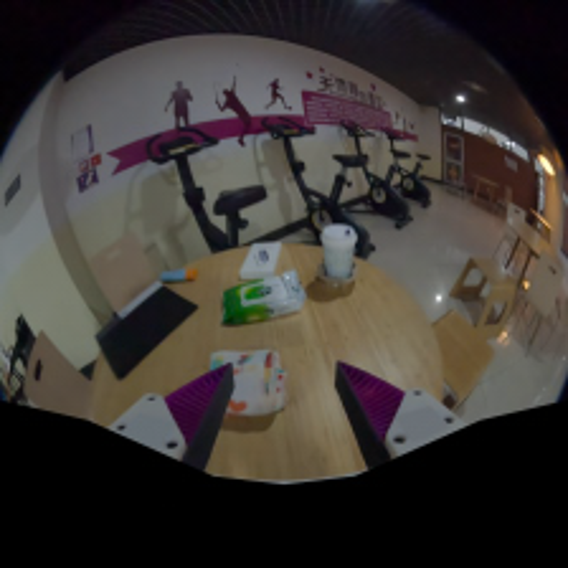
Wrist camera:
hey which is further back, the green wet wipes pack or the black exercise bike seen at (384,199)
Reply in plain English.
That would be the black exercise bike.
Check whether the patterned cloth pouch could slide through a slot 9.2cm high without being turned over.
Yes
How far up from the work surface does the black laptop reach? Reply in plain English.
It stands 1.9cm high.
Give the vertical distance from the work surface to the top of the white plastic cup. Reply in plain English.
It reaches 15.4cm.
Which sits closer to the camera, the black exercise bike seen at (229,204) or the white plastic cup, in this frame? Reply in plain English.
The white plastic cup is closer to the camera.
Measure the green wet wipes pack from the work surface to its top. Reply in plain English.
I'd say 4.6cm.
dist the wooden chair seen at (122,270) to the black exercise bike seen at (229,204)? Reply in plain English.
Approximately 79.2cm.
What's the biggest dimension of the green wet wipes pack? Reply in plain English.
It's 20.4cm long.
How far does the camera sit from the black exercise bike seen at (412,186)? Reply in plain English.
367.5cm from the camera.
